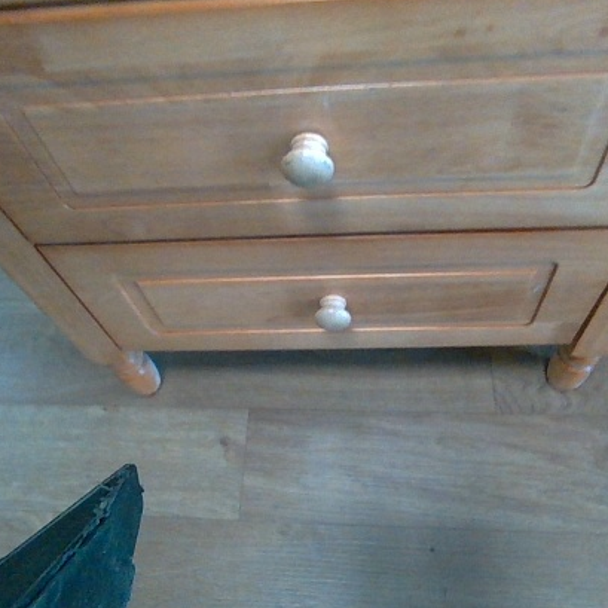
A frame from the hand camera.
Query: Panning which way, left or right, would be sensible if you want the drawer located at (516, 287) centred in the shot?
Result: right
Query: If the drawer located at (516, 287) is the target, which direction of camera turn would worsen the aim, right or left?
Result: left
